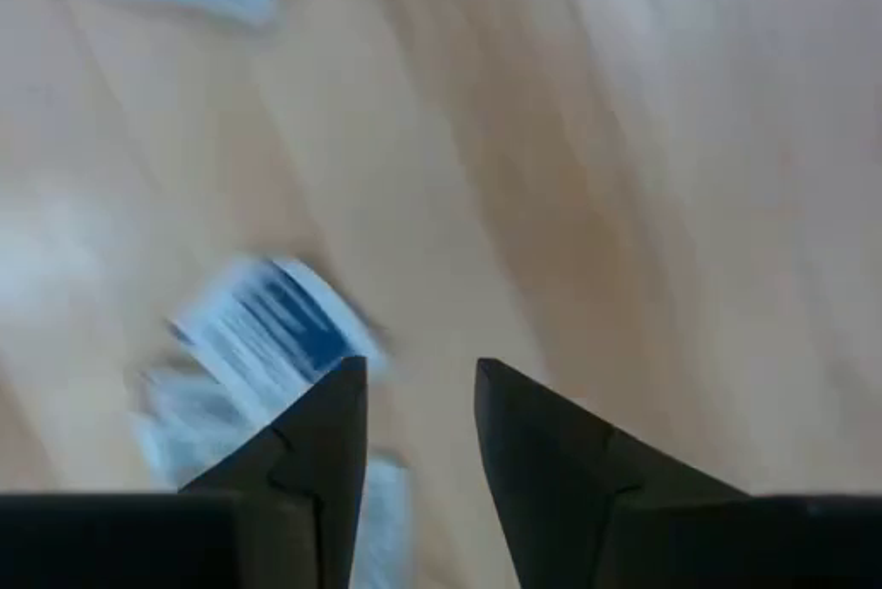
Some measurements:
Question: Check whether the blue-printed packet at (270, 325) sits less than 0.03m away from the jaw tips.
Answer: No

